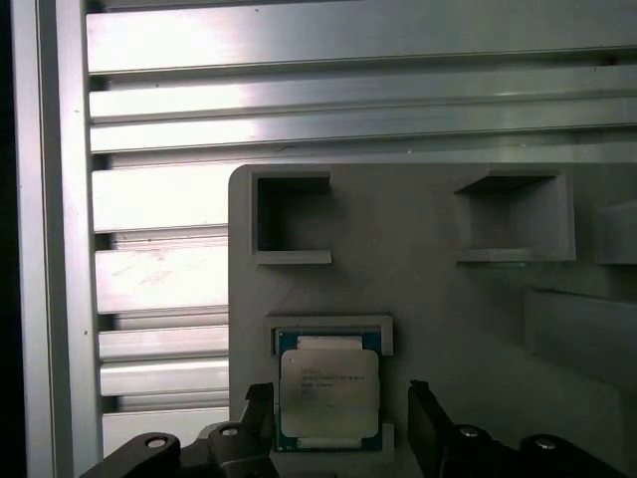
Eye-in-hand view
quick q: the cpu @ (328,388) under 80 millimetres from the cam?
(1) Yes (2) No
(2) No
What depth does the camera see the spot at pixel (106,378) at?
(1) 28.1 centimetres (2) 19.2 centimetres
(2) 19.2 centimetres
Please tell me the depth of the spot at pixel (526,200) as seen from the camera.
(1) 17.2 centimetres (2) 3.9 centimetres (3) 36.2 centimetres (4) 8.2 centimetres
(1) 17.2 centimetres
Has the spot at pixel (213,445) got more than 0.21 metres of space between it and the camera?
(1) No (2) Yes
(1) No
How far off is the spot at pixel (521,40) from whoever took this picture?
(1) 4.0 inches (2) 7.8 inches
(2) 7.8 inches
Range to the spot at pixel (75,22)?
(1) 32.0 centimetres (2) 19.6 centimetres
(2) 19.6 centimetres
